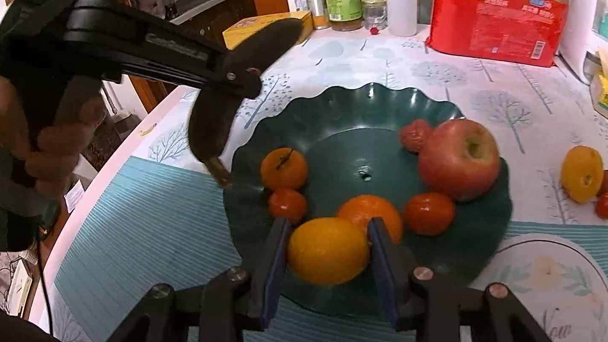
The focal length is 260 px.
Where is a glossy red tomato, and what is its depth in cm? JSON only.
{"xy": [285, 202], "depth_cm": 18.7}
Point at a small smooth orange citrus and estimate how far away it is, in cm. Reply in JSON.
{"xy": [359, 210], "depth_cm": 16.0}
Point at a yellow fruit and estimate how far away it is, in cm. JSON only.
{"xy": [328, 250], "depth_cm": 10.0}
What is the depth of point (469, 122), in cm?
17.5
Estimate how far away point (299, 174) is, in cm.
20.8
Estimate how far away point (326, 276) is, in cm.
9.9
